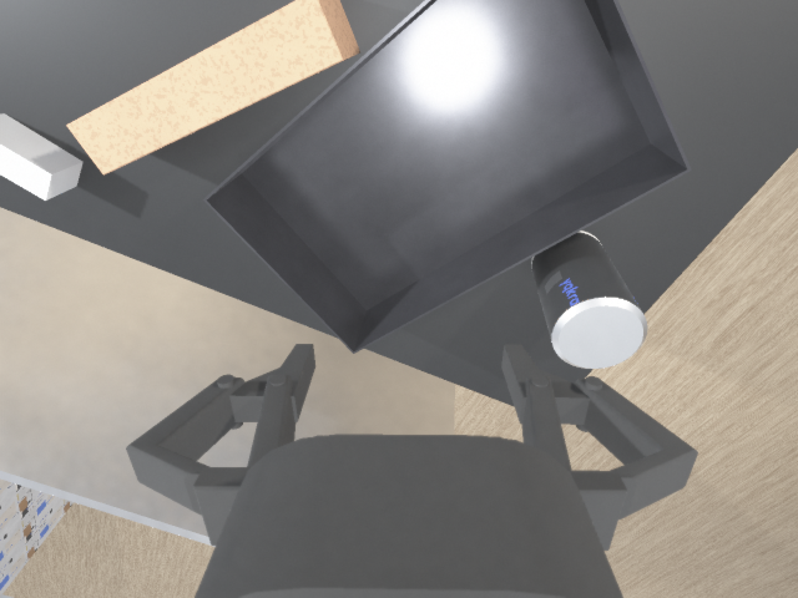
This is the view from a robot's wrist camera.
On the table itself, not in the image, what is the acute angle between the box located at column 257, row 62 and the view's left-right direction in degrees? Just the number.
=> 22
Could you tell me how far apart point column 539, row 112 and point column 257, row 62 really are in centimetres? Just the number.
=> 21.5
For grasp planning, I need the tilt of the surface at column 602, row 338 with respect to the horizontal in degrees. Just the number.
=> 0
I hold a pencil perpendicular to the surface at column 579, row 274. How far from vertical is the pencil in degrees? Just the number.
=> 90
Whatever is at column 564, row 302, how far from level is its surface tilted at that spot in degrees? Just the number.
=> 90
